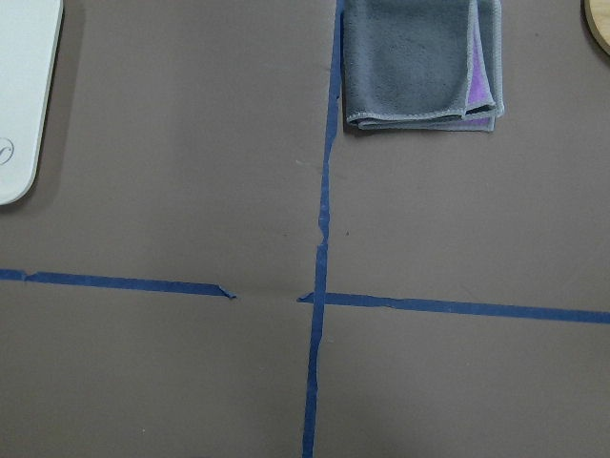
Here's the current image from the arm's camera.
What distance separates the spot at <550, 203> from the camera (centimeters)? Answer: 38.0 centimeters.
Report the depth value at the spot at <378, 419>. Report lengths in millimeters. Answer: It's 376 millimeters away.
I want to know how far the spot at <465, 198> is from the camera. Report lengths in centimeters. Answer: Its depth is about 38.4 centimeters.
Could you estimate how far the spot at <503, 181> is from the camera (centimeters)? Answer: Somewhere near 38.4 centimeters.
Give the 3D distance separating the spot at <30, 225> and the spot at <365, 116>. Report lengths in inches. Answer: Looks like 12.5 inches.
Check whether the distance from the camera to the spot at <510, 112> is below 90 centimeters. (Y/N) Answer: Y.
